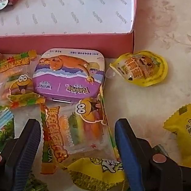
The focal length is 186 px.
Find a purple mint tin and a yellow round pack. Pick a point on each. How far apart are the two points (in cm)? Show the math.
Purple mint tin: pixel (69, 75), depth ~ 14.3 cm
Yellow round pack: pixel (142, 69), depth ~ 13.3 cm
Gap across the image ~ 5.4 cm
Depth gap = 14.3 - 13.3 = 1.0 cm
Straight-line distance = sqrt(gap across the image**2 + depth gap**2) = sqrt(5.4**2 + 1.0**2) = 5.5 cm
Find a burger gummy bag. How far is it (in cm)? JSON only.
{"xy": [81, 132], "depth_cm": 11.1}
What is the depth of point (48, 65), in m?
0.153
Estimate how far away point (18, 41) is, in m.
0.168
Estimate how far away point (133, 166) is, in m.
0.074
